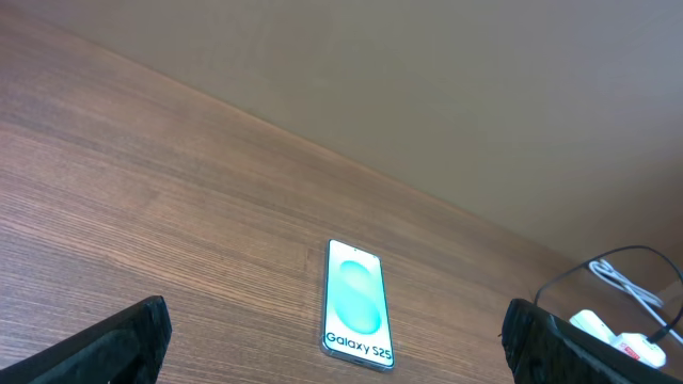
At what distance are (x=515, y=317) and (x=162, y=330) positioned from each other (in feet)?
0.31

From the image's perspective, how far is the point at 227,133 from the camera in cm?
49.5

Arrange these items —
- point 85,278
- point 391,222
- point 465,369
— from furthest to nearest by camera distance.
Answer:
point 391,222 → point 465,369 → point 85,278

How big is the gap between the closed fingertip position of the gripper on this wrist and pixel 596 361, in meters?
0.06

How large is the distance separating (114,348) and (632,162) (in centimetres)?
87.6

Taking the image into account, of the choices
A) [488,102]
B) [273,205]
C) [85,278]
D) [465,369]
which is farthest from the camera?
[488,102]

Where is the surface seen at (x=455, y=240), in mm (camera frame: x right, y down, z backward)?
(190, 80, -582)

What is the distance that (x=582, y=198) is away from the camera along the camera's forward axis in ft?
2.37

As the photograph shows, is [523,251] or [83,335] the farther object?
[523,251]

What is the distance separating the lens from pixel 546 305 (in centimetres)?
55.4

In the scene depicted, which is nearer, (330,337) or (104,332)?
(104,332)

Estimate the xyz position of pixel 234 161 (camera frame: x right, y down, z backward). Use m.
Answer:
(-0.140, -0.041, -0.448)

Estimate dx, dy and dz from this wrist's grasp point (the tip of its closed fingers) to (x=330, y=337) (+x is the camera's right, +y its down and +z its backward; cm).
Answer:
(-0.9, 8.9, -19.7)

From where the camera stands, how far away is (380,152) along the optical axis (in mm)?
641

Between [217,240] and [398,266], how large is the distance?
0.23m

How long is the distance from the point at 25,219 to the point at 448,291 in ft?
1.43

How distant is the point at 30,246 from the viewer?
23.8 cm

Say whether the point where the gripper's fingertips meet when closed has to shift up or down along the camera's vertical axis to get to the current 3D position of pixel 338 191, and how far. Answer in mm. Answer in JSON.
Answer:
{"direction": "up", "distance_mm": 36}

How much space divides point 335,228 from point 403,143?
0.27m

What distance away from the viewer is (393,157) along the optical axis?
649 mm

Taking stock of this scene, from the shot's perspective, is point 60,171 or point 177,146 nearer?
point 60,171

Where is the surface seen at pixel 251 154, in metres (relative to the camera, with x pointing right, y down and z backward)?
(-0.127, -0.054, -0.484)

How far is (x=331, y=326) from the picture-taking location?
303 mm

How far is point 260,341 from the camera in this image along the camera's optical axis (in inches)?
10.48

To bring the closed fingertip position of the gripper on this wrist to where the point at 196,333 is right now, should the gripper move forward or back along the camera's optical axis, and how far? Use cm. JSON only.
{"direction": "forward", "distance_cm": 15.2}

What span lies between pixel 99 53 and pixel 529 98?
68.8cm

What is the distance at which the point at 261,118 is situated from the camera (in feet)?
1.93
